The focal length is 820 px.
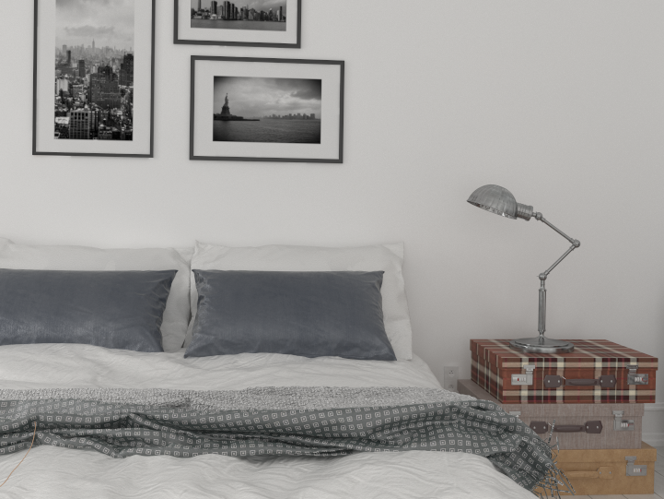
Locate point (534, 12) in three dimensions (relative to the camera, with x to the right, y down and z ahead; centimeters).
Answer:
(98, -115, 393)

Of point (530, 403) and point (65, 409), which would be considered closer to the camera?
point (65, 409)

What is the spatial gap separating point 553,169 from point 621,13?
0.83m

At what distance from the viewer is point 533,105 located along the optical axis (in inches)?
155

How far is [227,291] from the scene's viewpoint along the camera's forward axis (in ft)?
10.8

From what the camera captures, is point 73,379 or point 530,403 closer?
point 73,379

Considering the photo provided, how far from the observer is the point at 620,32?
398cm

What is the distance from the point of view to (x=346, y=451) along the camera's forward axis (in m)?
2.02

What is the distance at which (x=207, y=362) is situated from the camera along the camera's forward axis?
3098mm

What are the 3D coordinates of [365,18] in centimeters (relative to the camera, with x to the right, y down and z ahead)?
(16, -110, 386)

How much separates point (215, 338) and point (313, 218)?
3.09ft

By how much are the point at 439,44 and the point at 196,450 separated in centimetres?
258

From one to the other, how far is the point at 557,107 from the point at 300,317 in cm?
172

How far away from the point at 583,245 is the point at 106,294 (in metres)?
2.26

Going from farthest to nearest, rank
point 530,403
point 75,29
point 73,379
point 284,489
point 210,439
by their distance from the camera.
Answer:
point 75,29 → point 530,403 → point 73,379 → point 210,439 → point 284,489

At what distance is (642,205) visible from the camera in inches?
158

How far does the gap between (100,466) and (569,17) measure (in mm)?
3125

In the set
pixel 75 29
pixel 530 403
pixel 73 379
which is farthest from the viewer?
pixel 75 29

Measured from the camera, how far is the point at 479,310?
396 cm

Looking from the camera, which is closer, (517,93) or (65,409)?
(65,409)

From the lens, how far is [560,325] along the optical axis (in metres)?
4.00

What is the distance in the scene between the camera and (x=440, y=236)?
3.94 m

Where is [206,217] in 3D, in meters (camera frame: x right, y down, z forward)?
(-0.59, -0.15, 3.84)
